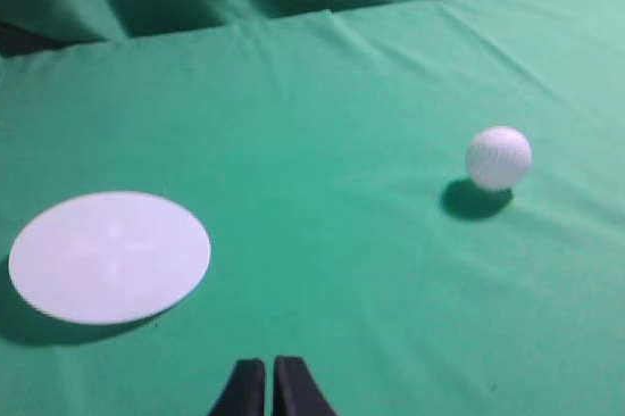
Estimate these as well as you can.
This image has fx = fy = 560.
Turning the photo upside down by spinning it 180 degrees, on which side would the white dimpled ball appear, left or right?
left
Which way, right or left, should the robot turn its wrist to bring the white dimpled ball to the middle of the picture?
right
